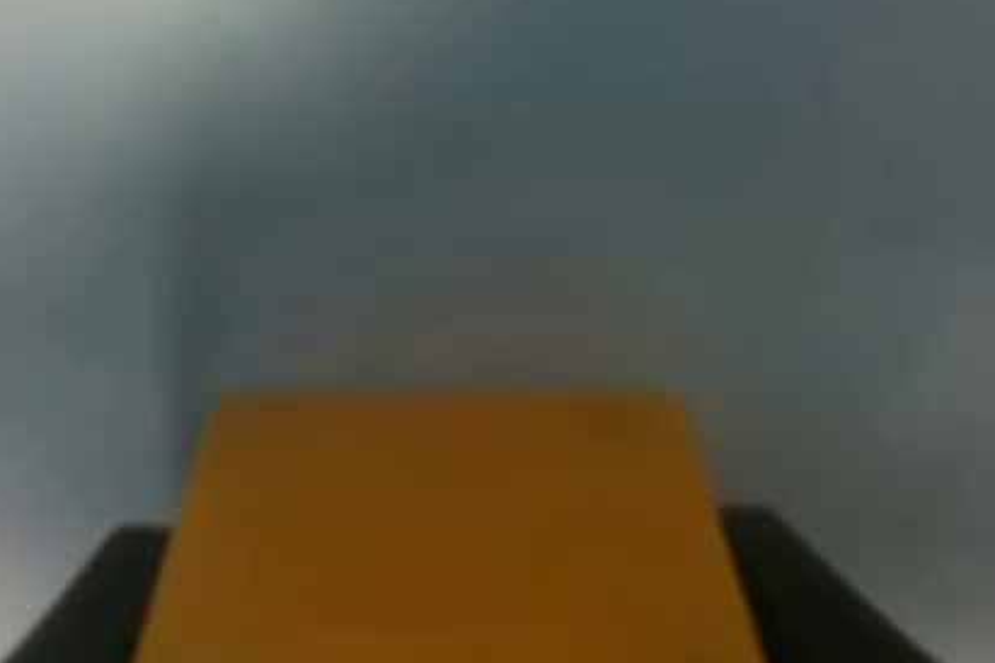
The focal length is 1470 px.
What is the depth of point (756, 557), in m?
0.107
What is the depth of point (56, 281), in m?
0.122
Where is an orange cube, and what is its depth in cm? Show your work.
Pixel: (427, 594)
Opposite edges: (156, 596), (742, 596)
Size in the image = 742 - 156 = 586 px
Real size ≈ 4.0 cm
Distance from the camera = focal length · real size / size in the image = 1470 · 4.0 / 586 = 10.0 cm
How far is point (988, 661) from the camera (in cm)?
12.8
